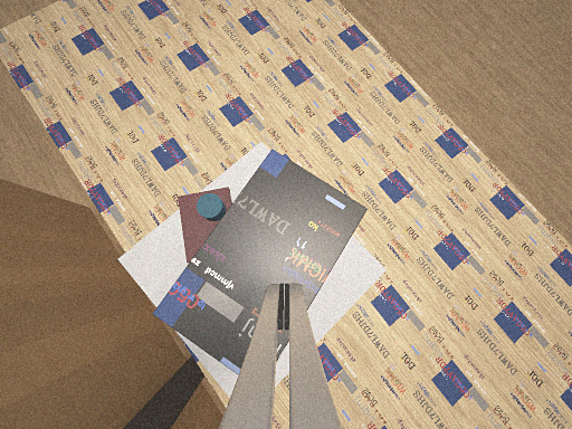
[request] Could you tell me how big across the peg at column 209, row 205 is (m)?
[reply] ~0.041 m
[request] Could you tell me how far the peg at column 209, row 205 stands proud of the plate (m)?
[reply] ~0.034 m
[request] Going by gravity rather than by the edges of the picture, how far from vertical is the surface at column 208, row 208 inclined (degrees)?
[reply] ~90 degrees
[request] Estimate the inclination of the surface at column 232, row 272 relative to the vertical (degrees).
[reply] ~90 degrees
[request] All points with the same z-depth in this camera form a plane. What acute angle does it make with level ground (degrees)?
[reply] ~12 degrees
